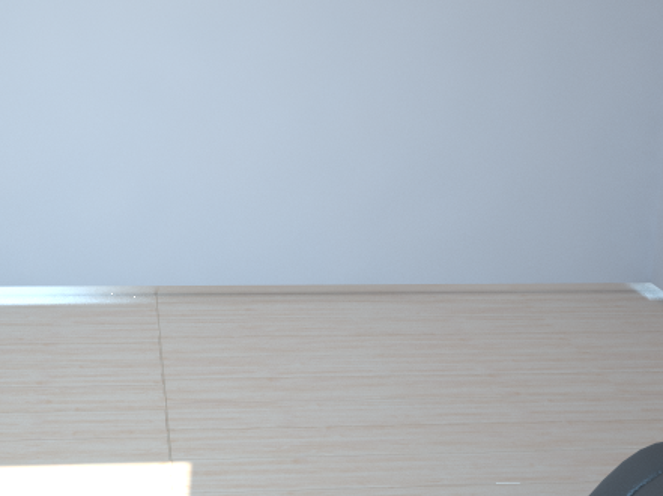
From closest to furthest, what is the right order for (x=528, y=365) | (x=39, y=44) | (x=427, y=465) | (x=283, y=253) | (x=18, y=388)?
(x=427, y=465) < (x=18, y=388) < (x=528, y=365) < (x=39, y=44) < (x=283, y=253)

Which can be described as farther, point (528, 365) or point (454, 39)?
point (454, 39)

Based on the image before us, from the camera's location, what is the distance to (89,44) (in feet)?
18.5

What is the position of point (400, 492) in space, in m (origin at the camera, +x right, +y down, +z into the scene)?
(0.20, 0.72, 3.96)

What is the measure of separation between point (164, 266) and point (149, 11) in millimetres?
1123

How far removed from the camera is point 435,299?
6016 mm

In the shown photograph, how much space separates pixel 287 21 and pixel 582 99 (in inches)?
54.4

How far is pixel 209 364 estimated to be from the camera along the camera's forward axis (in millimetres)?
5030

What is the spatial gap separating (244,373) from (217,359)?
184 mm

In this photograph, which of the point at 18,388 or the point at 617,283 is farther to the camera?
the point at 617,283

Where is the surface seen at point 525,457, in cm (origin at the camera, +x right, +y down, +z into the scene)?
(62, 67, 426)

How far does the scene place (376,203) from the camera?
5.99 m

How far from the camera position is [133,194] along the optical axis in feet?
19.1

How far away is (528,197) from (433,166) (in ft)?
1.55

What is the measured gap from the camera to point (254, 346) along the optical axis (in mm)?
5262

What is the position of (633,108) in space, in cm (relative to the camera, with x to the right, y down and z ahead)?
(137, -63, 607)

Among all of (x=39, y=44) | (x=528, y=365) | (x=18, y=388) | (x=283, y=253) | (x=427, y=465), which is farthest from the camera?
(x=283, y=253)

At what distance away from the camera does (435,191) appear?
6.02 meters

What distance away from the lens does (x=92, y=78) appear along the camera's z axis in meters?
5.67

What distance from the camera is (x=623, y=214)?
6.18 metres

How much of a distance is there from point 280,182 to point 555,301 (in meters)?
1.36

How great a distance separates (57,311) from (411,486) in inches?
86.0
